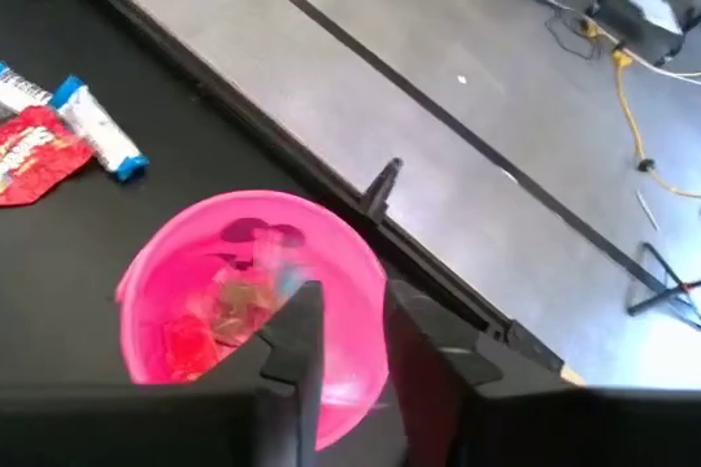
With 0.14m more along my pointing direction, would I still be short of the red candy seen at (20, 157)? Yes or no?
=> yes
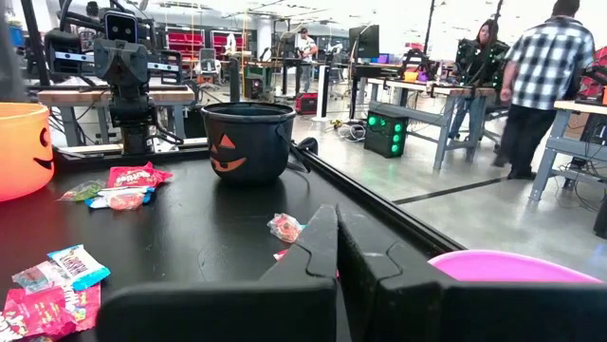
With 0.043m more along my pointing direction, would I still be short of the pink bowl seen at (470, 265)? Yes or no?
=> yes
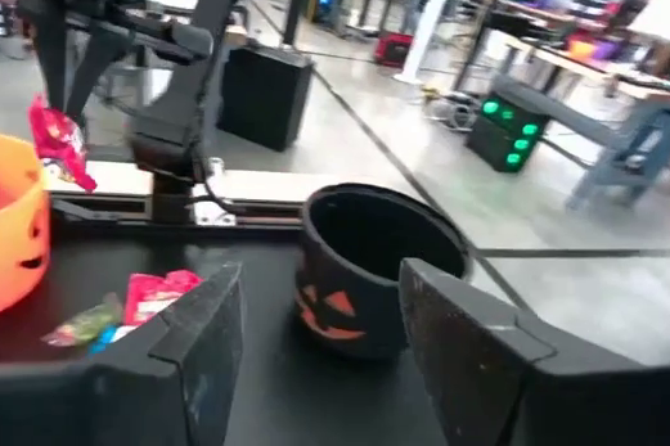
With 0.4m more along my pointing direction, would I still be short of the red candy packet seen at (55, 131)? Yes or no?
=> no
